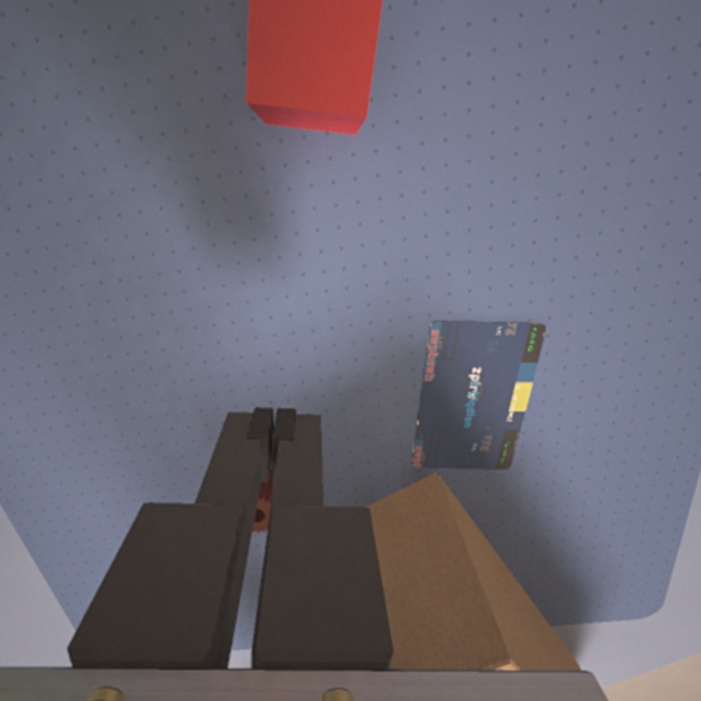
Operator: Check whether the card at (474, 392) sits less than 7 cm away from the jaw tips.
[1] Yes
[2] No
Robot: 2
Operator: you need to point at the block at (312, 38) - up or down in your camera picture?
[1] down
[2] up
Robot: 2
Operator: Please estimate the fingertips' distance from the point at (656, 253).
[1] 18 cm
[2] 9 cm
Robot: 1
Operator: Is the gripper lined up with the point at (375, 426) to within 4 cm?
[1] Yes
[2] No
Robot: 2
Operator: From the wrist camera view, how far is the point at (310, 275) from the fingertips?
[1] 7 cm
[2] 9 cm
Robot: 1
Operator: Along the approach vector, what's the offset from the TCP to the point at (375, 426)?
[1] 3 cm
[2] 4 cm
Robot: 2
